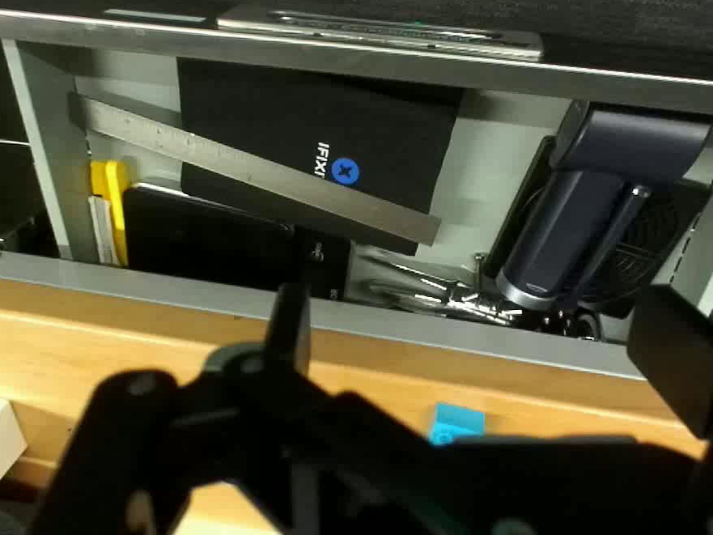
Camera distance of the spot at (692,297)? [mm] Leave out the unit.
435
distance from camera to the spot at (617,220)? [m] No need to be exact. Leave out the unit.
0.41
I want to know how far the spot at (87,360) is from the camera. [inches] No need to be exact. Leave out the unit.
17
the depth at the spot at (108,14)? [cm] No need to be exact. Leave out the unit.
39
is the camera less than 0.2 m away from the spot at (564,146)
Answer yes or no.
No.
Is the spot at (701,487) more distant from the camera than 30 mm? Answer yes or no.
Yes.
